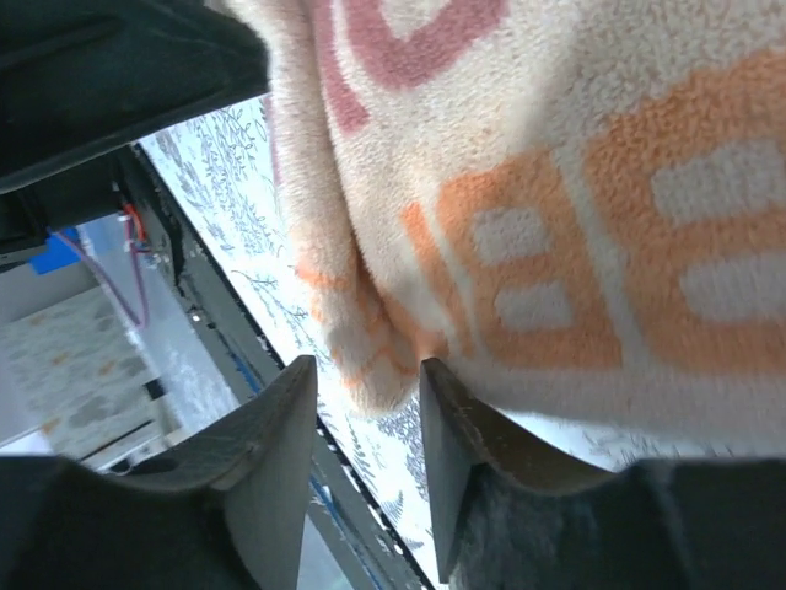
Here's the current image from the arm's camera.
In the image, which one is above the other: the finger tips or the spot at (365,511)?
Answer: the finger tips
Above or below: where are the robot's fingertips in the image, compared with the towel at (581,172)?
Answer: below
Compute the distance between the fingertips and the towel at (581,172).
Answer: 86 mm
